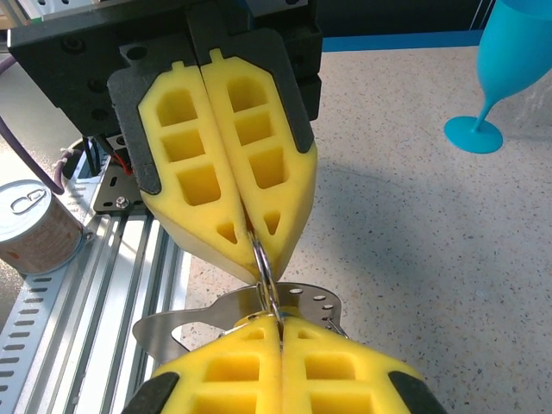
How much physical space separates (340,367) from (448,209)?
35.8 centimetres

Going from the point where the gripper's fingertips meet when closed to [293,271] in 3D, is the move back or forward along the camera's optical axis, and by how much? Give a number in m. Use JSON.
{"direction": "forward", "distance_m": 0.245}

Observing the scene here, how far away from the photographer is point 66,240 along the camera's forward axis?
337 mm

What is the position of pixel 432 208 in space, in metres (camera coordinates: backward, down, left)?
(-0.380, -0.002, -0.176)

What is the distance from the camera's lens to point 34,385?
279 millimetres

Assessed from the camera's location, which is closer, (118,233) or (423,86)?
(118,233)

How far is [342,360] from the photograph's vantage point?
0.07 m

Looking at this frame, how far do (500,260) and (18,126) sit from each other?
25.74 inches

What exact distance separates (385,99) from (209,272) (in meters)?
0.36

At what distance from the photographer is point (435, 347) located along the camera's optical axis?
0.29m

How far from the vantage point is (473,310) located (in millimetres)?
309

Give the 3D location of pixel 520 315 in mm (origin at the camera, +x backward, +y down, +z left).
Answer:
(-305, 96, -222)

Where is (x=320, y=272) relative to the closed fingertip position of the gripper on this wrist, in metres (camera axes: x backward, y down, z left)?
(-0.243, 0.027, -0.041)

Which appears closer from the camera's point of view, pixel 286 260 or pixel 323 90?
pixel 286 260

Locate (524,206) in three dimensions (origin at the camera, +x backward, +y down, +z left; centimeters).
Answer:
(-37.8, -0.4, -28.0)

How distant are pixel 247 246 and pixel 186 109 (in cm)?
4.6

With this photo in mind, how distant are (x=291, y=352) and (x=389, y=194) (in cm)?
35.2

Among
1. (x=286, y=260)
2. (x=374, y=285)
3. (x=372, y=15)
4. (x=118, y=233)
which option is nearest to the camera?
(x=286, y=260)

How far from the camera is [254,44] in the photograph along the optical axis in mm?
102

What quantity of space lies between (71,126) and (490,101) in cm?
56.7

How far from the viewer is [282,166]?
10.1 centimetres

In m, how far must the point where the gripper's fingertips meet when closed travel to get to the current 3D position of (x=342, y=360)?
0.03

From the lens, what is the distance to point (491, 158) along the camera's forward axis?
1.394 feet

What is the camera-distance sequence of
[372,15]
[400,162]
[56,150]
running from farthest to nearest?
[372,15], [56,150], [400,162]

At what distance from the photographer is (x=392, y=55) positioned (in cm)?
58.2

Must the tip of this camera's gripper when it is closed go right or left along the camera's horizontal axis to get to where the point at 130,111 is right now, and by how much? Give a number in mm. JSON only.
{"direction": "left", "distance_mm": 43}
